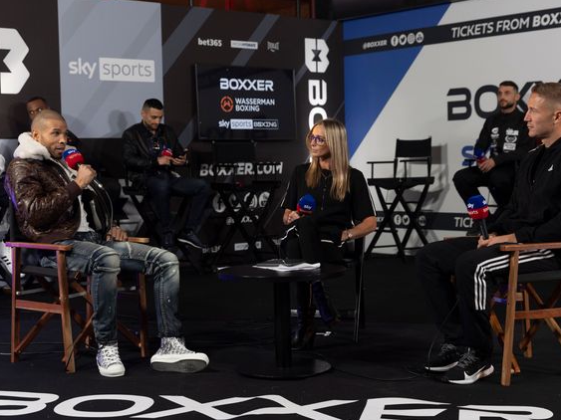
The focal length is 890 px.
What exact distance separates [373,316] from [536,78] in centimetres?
343

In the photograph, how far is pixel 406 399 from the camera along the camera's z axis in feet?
11.4

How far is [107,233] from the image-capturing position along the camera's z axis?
440 cm

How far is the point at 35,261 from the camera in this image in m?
4.25

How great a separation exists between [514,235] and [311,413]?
3.89ft

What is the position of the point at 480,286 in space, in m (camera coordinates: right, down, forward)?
(0.82, 0.31, 3.66)

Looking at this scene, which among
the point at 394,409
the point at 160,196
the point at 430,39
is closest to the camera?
the point at 394,409

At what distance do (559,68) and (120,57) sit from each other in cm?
380

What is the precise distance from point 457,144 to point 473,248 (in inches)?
180

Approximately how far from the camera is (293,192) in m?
4.74

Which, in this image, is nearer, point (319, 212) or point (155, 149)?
point (319, 212)

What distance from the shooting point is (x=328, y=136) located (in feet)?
15.1

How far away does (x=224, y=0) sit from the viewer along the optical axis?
9.36 metres

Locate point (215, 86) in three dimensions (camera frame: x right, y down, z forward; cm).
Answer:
(-61, -117, 837)

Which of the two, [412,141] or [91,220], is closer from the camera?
[91,220]

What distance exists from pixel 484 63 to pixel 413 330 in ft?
13.2

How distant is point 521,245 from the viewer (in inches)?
143

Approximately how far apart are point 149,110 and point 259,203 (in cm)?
178

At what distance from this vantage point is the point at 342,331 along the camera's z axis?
16.2 ft

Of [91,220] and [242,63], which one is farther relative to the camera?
[242,63]

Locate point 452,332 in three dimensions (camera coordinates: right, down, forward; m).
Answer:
(0.75, 0.54, 3.88)

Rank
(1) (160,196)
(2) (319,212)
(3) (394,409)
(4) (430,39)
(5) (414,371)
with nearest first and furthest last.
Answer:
(3) (394,409) → (5) (414,371) → (2) (319,212) → (1) (160,196) → (4) (430,39)

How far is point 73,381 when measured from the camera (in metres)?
3.86
